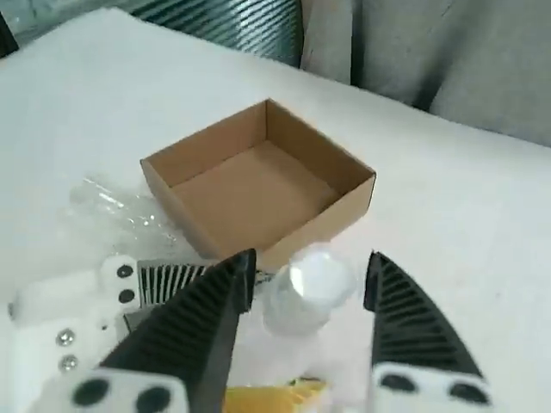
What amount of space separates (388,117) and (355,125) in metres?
0.04

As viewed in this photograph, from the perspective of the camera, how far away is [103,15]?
25.68 inches

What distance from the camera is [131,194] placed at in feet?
1.28

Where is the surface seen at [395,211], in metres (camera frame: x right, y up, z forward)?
(0.105, -0.004, 0.365)

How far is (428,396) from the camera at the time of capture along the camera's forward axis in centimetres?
7.1

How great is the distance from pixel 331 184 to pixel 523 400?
0.23 meters

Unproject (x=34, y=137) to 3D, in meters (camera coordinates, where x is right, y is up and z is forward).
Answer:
(-0.290, 0.081, 0.452)

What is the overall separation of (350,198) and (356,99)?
0.656ft

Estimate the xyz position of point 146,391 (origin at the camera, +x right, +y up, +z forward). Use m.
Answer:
(-0.025, -0.034, 0.072)

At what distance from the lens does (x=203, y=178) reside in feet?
1.31

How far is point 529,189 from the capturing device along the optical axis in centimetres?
37.7

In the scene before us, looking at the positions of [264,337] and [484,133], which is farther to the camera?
[484,133]

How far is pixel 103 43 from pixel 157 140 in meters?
0.26

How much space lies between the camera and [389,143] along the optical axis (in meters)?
0.43

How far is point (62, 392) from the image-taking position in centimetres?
7.0

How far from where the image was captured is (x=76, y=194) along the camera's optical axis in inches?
15.44

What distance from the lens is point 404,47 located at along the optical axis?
43.9 cm

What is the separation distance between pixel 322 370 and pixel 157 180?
0.21 metres

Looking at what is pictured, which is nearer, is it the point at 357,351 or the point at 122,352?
the point at 122,352

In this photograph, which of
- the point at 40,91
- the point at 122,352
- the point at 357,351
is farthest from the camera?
the point at 40,91

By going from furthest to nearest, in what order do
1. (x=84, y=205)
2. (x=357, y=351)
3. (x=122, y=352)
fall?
1. (x=84, y=205)
2. (x=357, y=351)
3. (x=122, y=352)

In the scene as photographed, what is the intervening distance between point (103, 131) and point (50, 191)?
9.8cm

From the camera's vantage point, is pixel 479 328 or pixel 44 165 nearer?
pixel 479 328
